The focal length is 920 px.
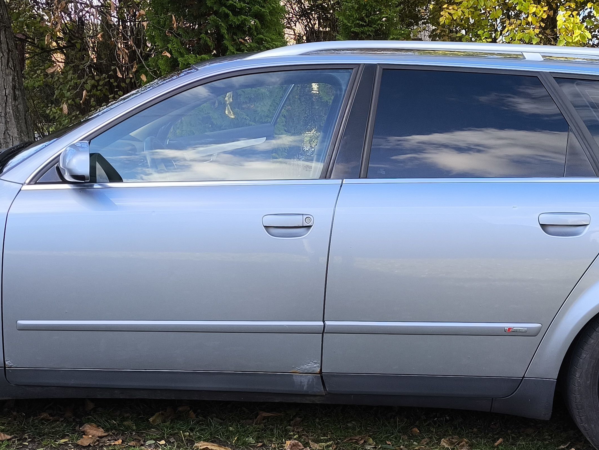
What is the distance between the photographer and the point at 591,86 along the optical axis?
12.3ft

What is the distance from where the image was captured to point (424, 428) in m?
4.16

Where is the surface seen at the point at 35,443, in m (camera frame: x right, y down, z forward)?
(-1.08, 0.89, 3.85)

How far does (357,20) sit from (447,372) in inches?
277

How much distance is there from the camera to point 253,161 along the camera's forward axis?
364 centimetres

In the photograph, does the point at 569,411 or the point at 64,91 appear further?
the point at 64,91

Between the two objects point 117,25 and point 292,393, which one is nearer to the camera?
point 292,393

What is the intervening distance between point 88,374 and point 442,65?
1885 millimetres

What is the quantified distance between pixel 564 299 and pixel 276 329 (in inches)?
43.6

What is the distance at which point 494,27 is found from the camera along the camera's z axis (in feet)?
37.2

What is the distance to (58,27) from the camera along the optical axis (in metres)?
10.6

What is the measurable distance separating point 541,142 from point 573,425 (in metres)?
1.41

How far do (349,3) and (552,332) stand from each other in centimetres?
708

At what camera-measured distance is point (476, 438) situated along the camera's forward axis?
13.4ft

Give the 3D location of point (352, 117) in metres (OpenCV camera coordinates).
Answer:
(0.22, -0.43, 3.67)

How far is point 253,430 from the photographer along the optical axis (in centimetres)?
405

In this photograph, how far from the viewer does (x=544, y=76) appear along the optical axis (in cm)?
375

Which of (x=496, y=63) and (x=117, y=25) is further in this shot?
(x=117, y=25)

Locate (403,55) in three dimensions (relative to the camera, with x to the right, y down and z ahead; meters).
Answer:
(0.44, -0.71, 3.79)

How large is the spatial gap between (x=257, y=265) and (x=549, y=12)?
8.95 m

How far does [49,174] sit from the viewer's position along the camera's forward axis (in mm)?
3642
